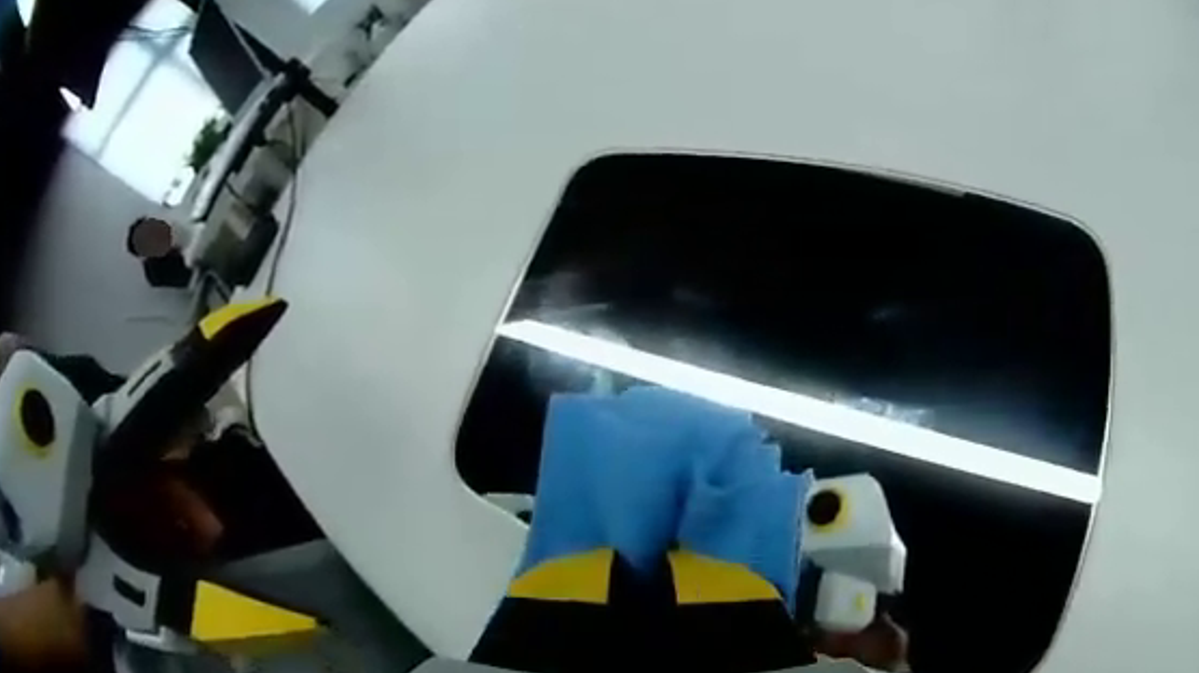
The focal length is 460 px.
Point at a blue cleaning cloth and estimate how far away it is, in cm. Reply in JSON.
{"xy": [652, 469], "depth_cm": 11.1}
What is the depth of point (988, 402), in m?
0.101
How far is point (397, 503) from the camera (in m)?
0.191
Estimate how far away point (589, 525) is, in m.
0.116
